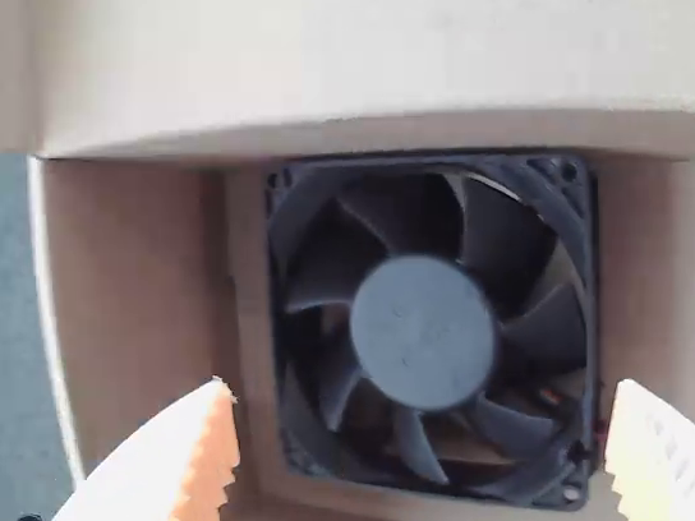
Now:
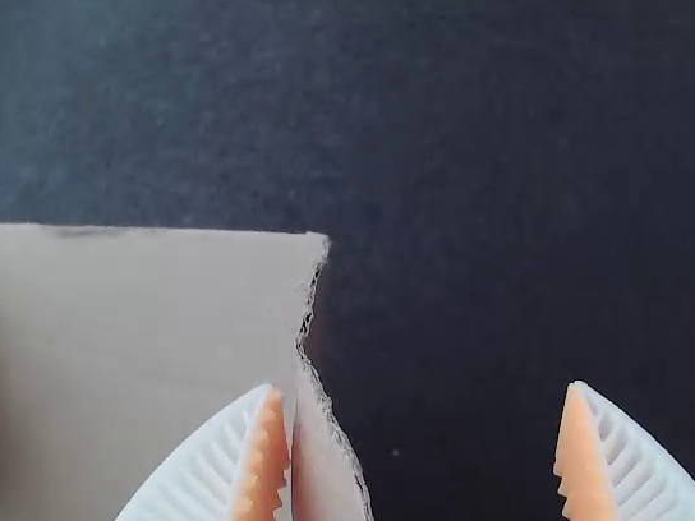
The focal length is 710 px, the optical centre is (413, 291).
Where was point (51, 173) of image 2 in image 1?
out of view
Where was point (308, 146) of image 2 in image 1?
out of view
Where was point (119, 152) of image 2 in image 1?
out of view
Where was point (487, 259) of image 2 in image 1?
out of view
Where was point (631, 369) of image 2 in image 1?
out of view
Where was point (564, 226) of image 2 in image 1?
out of view
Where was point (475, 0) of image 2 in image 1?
out of view
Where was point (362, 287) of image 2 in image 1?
out of view
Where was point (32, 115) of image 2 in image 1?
out of view
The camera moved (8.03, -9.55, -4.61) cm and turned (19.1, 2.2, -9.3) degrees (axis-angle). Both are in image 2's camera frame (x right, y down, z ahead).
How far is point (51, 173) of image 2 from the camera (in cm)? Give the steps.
Same point in image 1: out of view, so can't triangulate
Estimated depth ~ 36.4 cm
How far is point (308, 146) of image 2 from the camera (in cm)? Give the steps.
Same point in image 1: out of view, so can't triangulate
Estimated depth ~ 31.1 cm
